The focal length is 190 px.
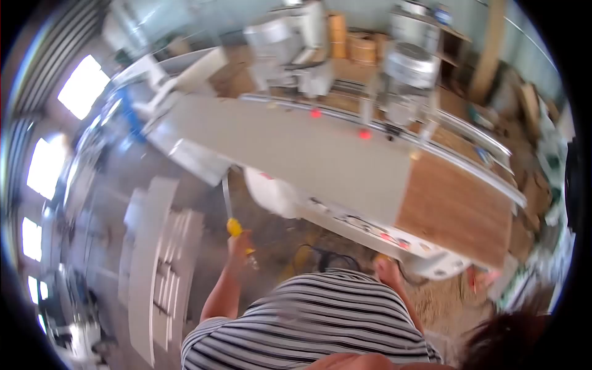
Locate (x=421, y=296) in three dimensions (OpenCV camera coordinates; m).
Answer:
(0.949, 0.818, 0.954)

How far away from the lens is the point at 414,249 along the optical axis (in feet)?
2.161

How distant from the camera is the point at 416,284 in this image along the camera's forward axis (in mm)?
1016

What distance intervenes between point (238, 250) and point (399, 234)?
1.995 ft

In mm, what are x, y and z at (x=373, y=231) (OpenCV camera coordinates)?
(348, 196, 735)

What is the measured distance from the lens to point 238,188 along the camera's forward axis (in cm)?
160.2

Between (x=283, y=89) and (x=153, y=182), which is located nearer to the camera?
(x=283, y=89)

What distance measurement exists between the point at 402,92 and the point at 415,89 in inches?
1.54

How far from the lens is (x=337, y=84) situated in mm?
874

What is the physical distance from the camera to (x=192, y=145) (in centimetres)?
120.6

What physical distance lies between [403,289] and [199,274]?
163.2 centimetres

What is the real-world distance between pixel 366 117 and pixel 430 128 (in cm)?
24.4

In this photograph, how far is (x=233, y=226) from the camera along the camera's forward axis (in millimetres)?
571

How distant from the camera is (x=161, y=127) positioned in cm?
126.6

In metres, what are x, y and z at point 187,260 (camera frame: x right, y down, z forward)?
(-0.781, 0.564, 1.173)

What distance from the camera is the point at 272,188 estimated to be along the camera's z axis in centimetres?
91.2

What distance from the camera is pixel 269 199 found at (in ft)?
3.180

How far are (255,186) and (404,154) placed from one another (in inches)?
27.65

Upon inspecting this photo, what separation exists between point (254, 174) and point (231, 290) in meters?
0.576
